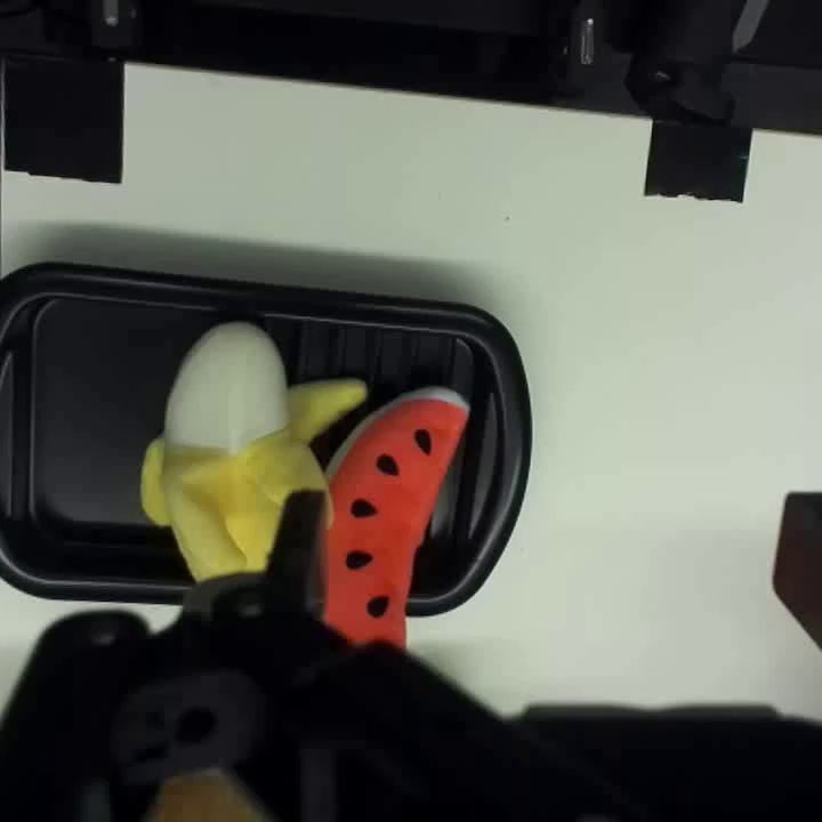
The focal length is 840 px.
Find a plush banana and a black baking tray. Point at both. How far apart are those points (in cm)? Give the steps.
Plush banana: at (228, 460), depth: about 34.9 cm
Black baking tray: at (81, 335), depth: about 37.9 cm
Difference in the image plane: about 9.1 cm
Depth difference = 37.9 - 34.9 = 3.0 cm
Total distance = sqrt(difference in the image plane^2 + depth difference^2) = sqrt(9.1^2 + 3.0^2) = 9.6 cm
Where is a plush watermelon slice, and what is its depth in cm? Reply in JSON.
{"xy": [391, 464], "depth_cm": 36.6}
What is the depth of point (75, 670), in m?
0.100
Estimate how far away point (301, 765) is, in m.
0.098
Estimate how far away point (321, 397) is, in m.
0.378
